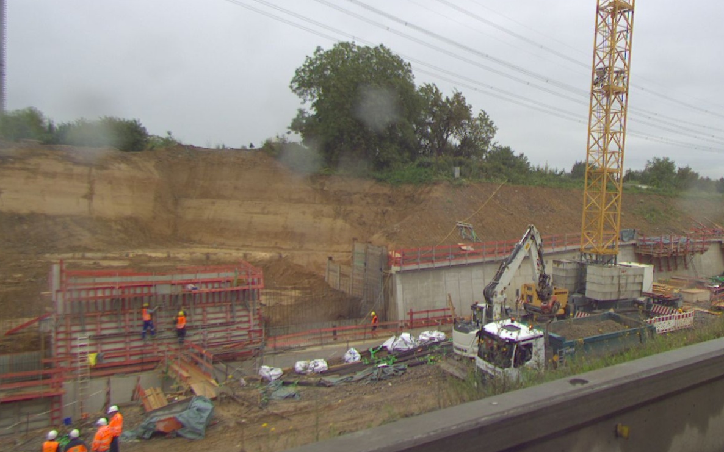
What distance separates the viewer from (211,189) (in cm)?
6278

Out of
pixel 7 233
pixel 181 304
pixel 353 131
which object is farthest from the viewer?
pixel 353 131

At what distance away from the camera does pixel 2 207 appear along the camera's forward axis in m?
50.8

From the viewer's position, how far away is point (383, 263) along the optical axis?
43661mm

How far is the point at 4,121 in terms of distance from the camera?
65.6 meters

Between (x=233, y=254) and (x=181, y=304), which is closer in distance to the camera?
(x=181, y=304)

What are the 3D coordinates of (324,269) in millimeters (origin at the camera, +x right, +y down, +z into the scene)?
(-3115, 3645, 53478)

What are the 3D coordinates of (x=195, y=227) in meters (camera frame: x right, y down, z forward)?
(-15.44, 0.18, 59.09)

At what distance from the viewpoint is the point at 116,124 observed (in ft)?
258

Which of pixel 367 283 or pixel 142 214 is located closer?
pixel 367 283

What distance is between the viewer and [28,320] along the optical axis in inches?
1463

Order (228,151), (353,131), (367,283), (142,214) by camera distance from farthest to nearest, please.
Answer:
(353,131) > (228,151) > (142,214) > (367,283)

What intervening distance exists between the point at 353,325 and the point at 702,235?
4777cm

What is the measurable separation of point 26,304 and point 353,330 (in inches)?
826

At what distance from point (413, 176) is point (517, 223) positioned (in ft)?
39.2

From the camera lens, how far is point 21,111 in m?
65.8

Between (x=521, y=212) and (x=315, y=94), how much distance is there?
28.4 metres

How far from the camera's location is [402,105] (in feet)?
223

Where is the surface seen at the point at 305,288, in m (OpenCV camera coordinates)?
(-4.45, 4.90, 50.21)

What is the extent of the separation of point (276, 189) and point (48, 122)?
24.5 m

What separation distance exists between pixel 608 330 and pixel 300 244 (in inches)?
1405

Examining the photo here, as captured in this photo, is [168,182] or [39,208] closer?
[39,208]

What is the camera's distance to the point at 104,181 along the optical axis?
186 ft
